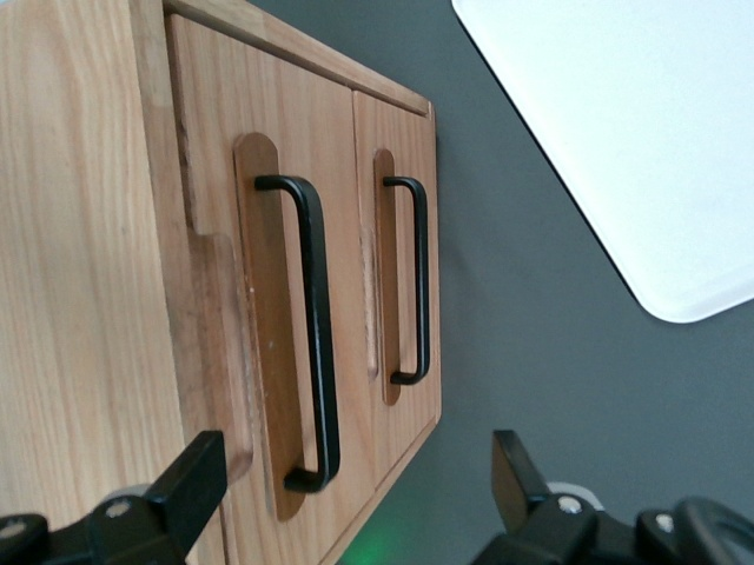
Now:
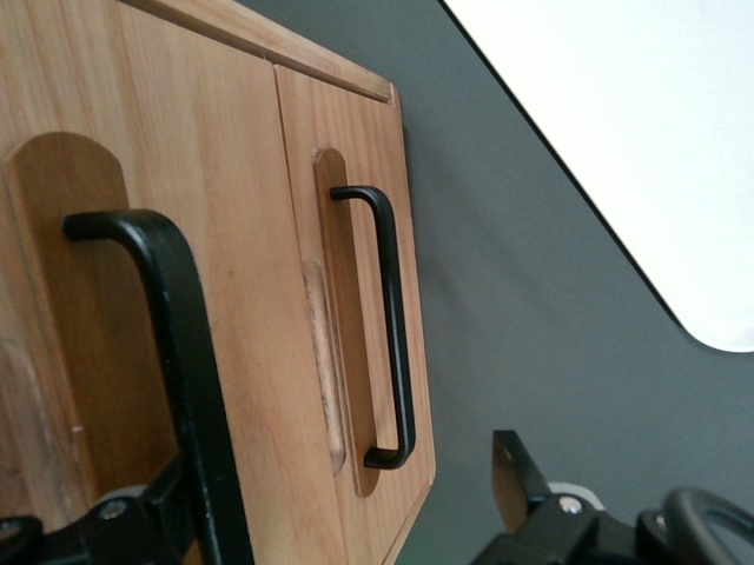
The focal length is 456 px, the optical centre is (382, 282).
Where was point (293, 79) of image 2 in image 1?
[365, 100]
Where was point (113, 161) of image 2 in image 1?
[274, 149]
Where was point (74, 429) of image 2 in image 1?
[250, 289]
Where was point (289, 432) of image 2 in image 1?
[345, 338]
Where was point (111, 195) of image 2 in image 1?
[272, 168]
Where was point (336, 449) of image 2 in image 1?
[371, 367]
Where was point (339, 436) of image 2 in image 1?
[375, 357]
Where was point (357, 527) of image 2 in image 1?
[381, 425]
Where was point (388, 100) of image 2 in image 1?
[426, 114]
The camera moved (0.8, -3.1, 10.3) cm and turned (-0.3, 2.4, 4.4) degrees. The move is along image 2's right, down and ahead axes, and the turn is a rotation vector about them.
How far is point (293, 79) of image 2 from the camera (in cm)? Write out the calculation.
Same point in image 1: (365, 100)
Lens distortion: small
Corrected for the turn = (365, 100) rotated by (0.3, -2.4, -4.4) degrees = (332, 99)
Shift in x = 332 - 293 = 39 px
Pixels from centre = 332 - 382 = -50 px
Depth = (focal length × move right - pixels from centre × move ahead) / shift = (456 × 0.8 - (-50) × 10.3) / 39 = (364.8 - (-515)) / 39 = 879.8 / 39 = 22.6 cm
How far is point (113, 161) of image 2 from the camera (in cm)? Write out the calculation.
Same point in image 1: (274, 149)
Lens distortion: small
Corrected for the turn = (274, 149) rotated by (0.3, -2.4, -4.4) degrees = (243, 154)
Shift in x = 243 - 113 = 130 px
Pixels from centre = 243 - 382 = -139 px
Depth = (focal length × move right - pixels from centre × move ahead) / shift = (456 × 0.8 - (-139) × 10.3) / 130 = (364.8 - (-1431.7)) / 130 = 1796.5 / 130 = 13.8 cm
